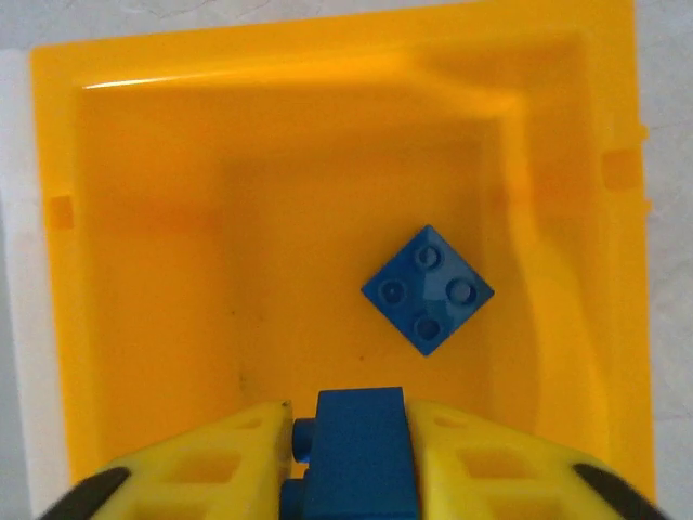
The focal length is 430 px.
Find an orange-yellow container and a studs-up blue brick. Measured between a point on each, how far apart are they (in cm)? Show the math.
Orange-yellow container: pixel (234, 173), depth ≈ 15.7 cm
Studs-up blue brick: pixel (427, 289), depth ≈ 13.8 cm
Offset across the image ≈ 7.9 cm
Depth offset = 15.7 − 13.8 = 1.9 cm
Straight-line distance = √(offset across the image² + depth offset²) = √(7.9² + 1.9²) = 8.1 cm
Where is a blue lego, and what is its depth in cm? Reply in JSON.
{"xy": [360, 477], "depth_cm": 7.1}
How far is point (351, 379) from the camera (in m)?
0.16
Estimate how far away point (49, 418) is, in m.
0.17
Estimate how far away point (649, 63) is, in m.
0.15
